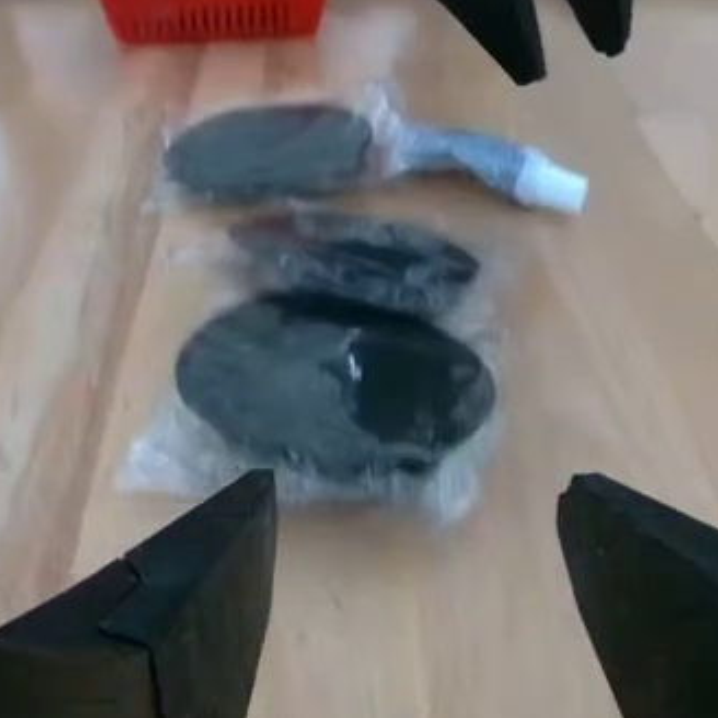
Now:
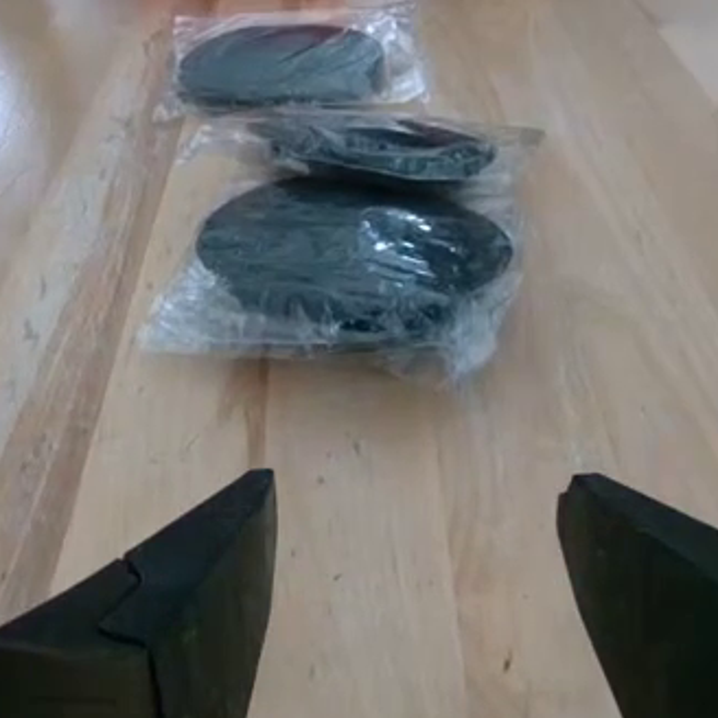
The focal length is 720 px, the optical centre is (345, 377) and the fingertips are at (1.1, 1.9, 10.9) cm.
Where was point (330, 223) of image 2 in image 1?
[312, 351]
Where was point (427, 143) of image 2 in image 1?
[412, 258]
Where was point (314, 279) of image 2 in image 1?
[294, 418]
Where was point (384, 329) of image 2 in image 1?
[365, 473]
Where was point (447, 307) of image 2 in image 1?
[430, 456]
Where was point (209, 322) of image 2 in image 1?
[185, 464]
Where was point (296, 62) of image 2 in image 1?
[282, 150]
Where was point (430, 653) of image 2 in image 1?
out of view
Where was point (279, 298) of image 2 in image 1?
[258, 435]
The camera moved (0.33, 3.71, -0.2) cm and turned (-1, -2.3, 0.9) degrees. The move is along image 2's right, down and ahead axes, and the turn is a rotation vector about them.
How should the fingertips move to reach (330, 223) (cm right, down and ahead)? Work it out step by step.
Same point in image 1: (312, 351)
Lens distortion: small
Without the rotation = (312, 351) rotated by (1, 2.3, -0.9) degrees = (340, 339)
Shift in y = 339 - 223 = 116 px
Pixels from centre = 339 - 377 = -38 px
Depth = (focal length × move down - pixels from centre × move ahead) / shift = (720 × 3.71 - (-38) × (-0.2)) / 116 = (2671.2 - 7.6) / 116 = 2663.6 / 116 = 23.0 cm
Right of the camera = (x - centre x) × depth / focal length = (330 - 345) × 23.0 / 720 = -0.5 cm
Down from the camera = (y - centre y) × depth / focal length = (223 - 377) × 23.0 / 720 = -4.9 cm
Offset = (right, down, depth) - fingertips = (-0.5, -4.9, 23.0) - (1.1, 1.9, 10.9) = (-1.6, -6.8, 12.1) cm
Between the fingers? no
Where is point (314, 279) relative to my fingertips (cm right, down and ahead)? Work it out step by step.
Same point in image 1: (294, 418)
Lens distortion: small
Without the rotation = (294, 418) rotated by (1, 2.3, -0.9) degrees = (324, 406)
Shift in y = 406 - 279 = 127 px
Pixels from centre = 406 - 377 = 29 px
Depth = (focal length × move down - pixels from centre × move ahead) / shift = (720 × 3.71 - 29 × (-0.2)) / 127 = (2671.2 - (-5.8)) / 127 = 2677 / 127 = 21.1 cm
Right of the camera = (x - centre x) × depth / focal length = (314 - 345) × 21.1 / 720 = -0.9 cm
Down from the camera = (y - centre y) × depth / focal length = (279 - 377) × 21.1 / 720 = -2.9 cm
Offset = (right, down, depth) - fingertips = (-0.9, -2.9, 21.1) - (1.1, 1.9, 10.9) = (-2.0, -4.8, 10.2) cm
Between the fingers? no
